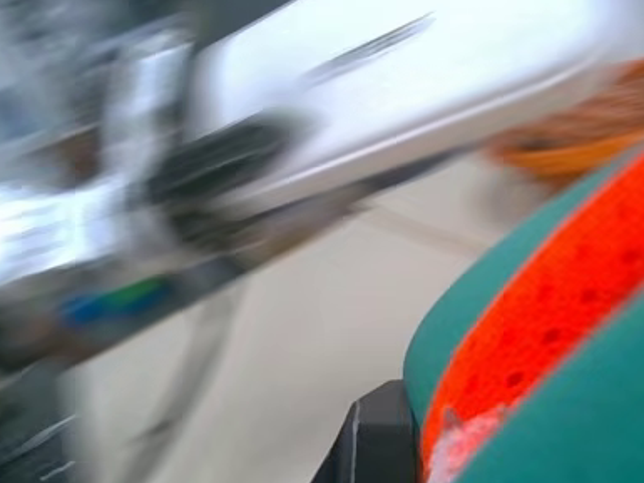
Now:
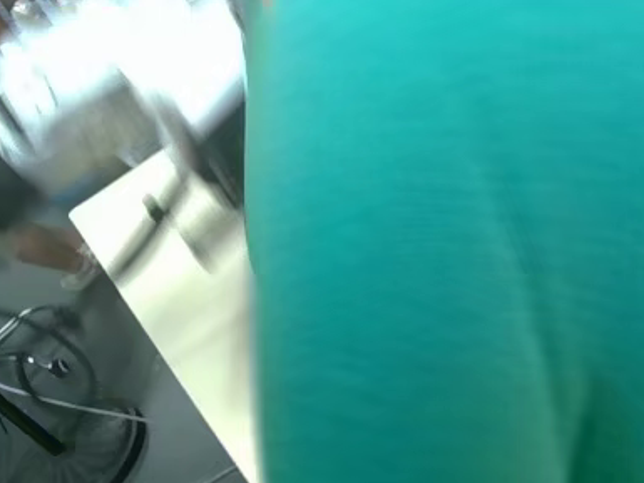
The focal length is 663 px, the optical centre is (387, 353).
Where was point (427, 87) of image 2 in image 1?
out of view
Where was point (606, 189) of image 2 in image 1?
out of view
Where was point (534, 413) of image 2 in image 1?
out of view
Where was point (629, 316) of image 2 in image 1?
out of view
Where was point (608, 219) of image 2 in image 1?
out of view
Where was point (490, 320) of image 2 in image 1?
out of view
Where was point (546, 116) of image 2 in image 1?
out of view
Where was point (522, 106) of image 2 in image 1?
out of view
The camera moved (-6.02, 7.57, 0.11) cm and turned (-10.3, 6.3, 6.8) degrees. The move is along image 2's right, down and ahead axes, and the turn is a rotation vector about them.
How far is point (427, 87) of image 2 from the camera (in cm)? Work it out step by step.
Same point in image 1: out of view, so can't triangulate
Depth by eye ≈ 6.2 cm
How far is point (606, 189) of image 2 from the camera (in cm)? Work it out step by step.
Same point in image 1: out of view, so can't triangulate
Depth by eye ≈ 6.5 cm
